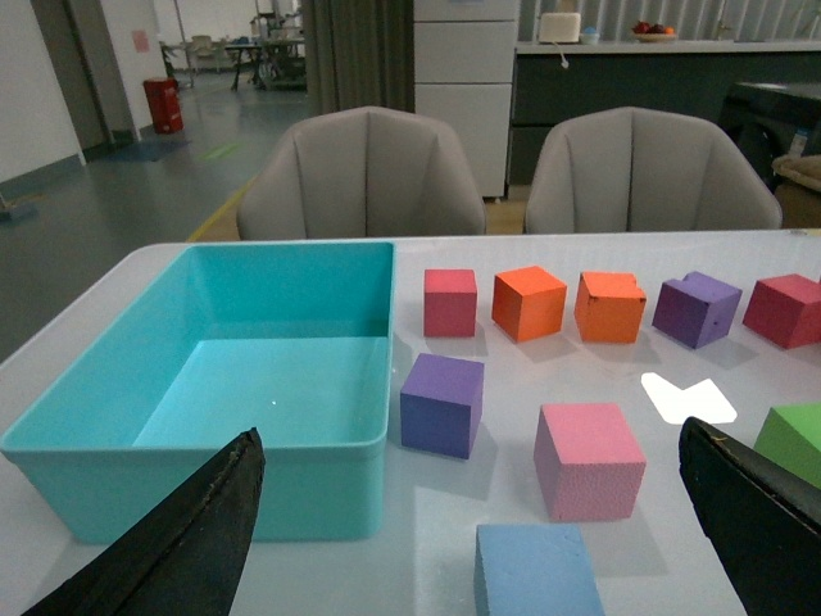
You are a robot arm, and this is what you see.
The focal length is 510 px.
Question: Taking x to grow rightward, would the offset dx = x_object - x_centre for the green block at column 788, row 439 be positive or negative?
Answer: positive

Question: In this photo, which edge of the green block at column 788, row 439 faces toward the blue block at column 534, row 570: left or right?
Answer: left

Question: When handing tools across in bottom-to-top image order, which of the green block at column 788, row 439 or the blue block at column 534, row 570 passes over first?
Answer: the blue block

